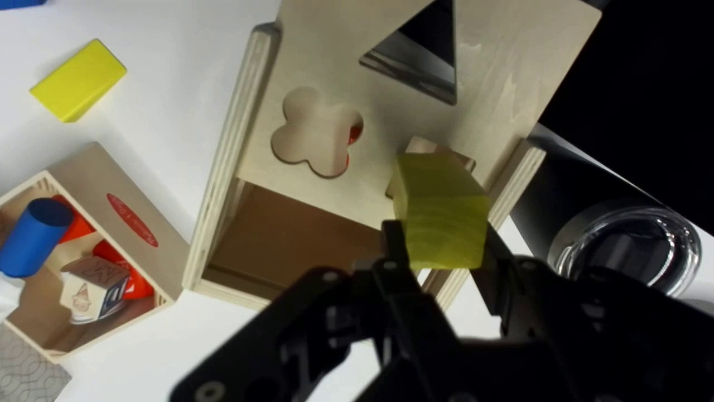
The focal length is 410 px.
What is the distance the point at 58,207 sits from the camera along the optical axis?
0.310 m

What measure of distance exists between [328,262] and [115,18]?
0.757ft

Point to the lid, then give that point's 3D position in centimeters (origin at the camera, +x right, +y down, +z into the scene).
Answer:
(502, 72), at (6.4, -5.9, 18.4)

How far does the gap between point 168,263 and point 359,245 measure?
167 mm

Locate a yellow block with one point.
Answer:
[440, 210]

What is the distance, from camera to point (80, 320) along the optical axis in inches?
13.72

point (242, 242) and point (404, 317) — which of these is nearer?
point (404, 317)

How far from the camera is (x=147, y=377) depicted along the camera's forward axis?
45.7 cm

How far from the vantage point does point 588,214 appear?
0.700 feet

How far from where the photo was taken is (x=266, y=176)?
0.676 ft

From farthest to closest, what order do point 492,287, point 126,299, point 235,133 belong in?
point 126,299 > point 235,133 > point 492,287

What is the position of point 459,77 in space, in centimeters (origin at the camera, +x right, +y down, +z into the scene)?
(4.5, -5.7, 18.5)

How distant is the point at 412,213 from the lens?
0.142m

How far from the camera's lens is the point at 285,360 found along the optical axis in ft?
0.303

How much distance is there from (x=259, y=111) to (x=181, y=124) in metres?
0.167

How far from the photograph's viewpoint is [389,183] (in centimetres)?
21.0

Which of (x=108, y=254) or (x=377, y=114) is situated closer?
(x=377, y=114)

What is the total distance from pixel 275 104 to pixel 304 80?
0.058 feet

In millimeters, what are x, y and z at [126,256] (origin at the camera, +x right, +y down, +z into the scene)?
(-175, 40, 307)
